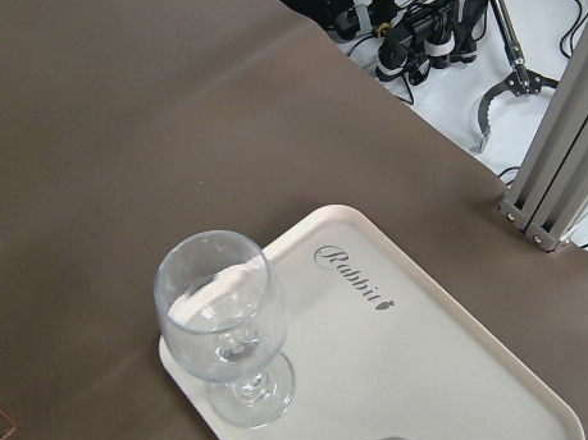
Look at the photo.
I'd like the distance from the camera to point 445,129.
(A) 141cm
(B) 41cm
(C) 22cm
(D) 76cm
-> (D) 76cm
In three-dimensional space, how far apart are the cream plate at 440,353 and point 563,439?
(A) 24cm
(B) 12cm
-> (B) 12cm
Tell me the distance between the camera and point 479,399.
(A) 33cm
(B) 48cm
(C) 70cm
(D) 102cm
-> (B) 48cm
Along the viewing direction, how far away is the cream plate at 440,353?
(A) 12cm
(B) 24cm
(C) 50cm
-> (C) 50cm
Estimate the camera's range to point 276,172.
(A) 61cm
(B) 30cm
(C) 14cm
-> (A) 61cm
Estimate the camera's range to point 128,352.
(A) 52cm
(B) 24cm
-> (A) 52cm
Roughly how far is point 479,399 from point 131,418 in the actual scene?
(A) 47cm
(B) 28cm
-> (B) 28cm
Give me the range from the camera to point 131,418.
(A) 104cm
(B) 34cm
(C) 49cm
(D) 72cm
-> (C) 49cm
